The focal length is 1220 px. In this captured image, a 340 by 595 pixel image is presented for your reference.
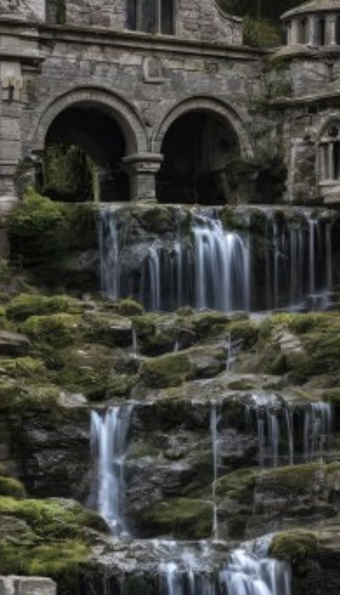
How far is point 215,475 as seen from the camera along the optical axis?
57.4 ft

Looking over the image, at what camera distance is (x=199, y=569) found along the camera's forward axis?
13909mm

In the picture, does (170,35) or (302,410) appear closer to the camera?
(302,410)

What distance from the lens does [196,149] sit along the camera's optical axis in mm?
31777

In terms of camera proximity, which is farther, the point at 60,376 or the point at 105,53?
the point at 105,53

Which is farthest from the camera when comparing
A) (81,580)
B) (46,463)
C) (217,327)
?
(217,327)

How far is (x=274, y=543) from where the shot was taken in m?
14.3

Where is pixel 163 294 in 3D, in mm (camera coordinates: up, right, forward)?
(68, -139, 24672)

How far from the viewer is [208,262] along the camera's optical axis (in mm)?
24933

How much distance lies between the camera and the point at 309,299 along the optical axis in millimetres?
25733

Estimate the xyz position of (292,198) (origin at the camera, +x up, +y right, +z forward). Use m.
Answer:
(2.33, 2.87, 28.81)

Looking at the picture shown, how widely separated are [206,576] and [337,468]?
10.6ft

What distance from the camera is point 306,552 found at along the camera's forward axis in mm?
14159

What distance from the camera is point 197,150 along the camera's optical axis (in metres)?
31.7

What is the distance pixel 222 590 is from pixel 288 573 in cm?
85

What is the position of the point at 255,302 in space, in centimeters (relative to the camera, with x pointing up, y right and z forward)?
(-11, 176, 2519)

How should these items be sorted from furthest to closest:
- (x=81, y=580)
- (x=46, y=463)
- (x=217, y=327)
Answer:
1. (x=217, y=327)
2. (x=46, y=463)
3. (x=81, y=580)

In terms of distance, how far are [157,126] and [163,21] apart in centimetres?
260

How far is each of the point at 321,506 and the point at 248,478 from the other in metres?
1.15

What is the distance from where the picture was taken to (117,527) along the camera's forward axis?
1687cm

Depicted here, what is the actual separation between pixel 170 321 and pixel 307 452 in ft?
15.9

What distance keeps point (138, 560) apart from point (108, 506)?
3295 mm

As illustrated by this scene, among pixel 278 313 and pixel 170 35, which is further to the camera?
pixel 170 35
